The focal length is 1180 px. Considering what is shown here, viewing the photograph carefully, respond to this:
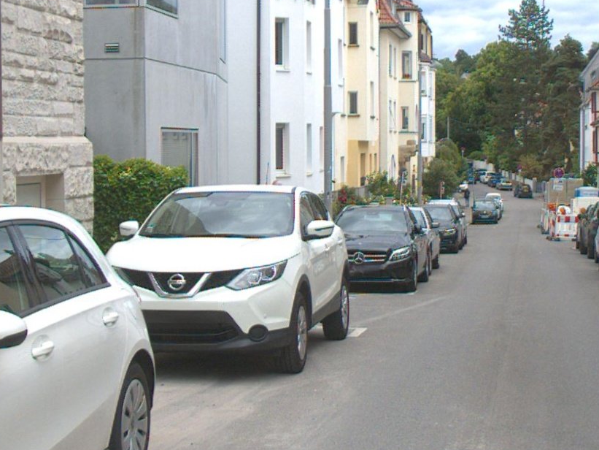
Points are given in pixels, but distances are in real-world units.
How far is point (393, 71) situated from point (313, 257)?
6262cm

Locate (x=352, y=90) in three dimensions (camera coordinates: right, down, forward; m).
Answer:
(2.54, -6.14, 56.23)

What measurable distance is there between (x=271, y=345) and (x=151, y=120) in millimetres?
13496

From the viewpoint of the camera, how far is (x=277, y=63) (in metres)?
40.6

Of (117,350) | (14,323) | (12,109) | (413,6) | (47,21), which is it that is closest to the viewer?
(14,323)

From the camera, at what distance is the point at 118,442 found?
226 inches

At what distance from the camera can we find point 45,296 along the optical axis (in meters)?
5.08

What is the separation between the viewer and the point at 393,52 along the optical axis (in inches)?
2835

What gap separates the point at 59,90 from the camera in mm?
14765

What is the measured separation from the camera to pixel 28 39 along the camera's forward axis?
1380 cm

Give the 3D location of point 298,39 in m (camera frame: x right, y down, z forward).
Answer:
(-0.02, -5.61, 37.23)

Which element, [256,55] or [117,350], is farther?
[256,55]

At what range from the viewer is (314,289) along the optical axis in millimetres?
10554

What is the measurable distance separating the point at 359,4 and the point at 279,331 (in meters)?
47.5

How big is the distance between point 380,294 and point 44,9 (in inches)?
304

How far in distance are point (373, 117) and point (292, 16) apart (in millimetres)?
22461

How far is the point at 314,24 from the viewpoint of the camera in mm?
39264

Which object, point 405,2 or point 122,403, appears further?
point 405,2

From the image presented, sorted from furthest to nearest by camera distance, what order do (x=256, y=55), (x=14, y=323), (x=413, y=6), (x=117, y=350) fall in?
(x=413, y=6) > (x=256, y=55) > (x=117, y=350) > (x=14, y=323)

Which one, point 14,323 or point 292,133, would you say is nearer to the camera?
point 14,323

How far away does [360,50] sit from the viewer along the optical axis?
5599cm

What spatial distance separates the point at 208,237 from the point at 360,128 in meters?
46.2

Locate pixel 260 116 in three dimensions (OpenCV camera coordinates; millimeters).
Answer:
(-1197, -3184, 36100)
